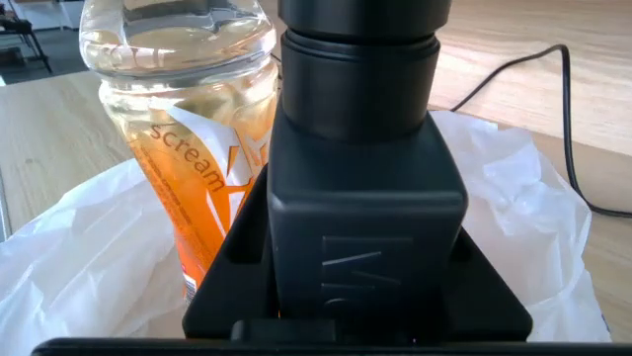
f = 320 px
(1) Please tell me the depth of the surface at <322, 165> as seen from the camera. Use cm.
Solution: 6.4 centimetres
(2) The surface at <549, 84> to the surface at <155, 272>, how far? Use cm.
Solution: 39.2 centimetres
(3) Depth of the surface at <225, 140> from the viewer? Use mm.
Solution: 107 millimetres
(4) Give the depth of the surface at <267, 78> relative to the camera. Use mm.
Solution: 111 millimetres
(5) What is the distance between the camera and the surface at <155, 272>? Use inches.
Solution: 7.8 inches
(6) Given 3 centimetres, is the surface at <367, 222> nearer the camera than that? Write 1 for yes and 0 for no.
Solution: 0
